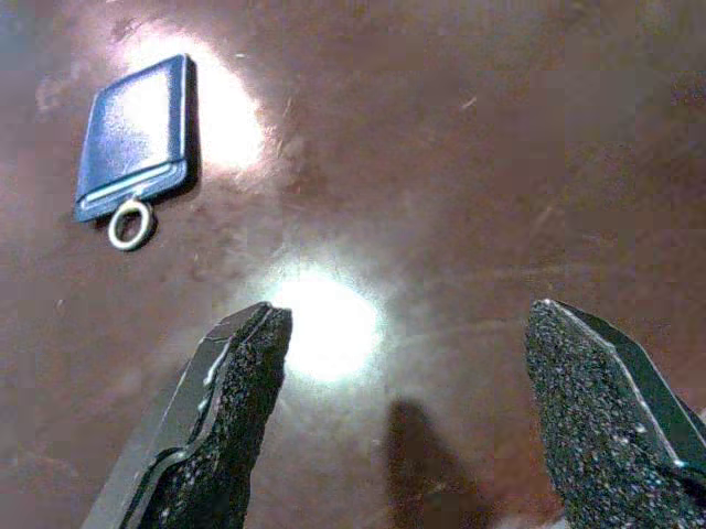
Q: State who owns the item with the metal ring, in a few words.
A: Can't tell from the photo.
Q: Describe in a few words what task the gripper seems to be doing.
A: Possibly reaching to pick something up.
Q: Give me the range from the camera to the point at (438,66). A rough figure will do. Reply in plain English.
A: The scene depth at the point at (438,66) is 22 centimeters.
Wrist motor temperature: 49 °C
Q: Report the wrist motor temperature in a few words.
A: 49 °C
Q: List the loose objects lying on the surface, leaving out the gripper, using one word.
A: Fob
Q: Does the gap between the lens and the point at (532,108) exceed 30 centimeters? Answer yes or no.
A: No.
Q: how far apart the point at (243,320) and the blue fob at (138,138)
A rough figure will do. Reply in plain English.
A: Taking depth into account, the point at (243,320) and the blue fob at (138,138) are 18 centimeters apart.
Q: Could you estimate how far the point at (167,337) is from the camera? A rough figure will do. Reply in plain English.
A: Seen from the camera, the point at (167,337) lies at a depth of 19 centimeters.
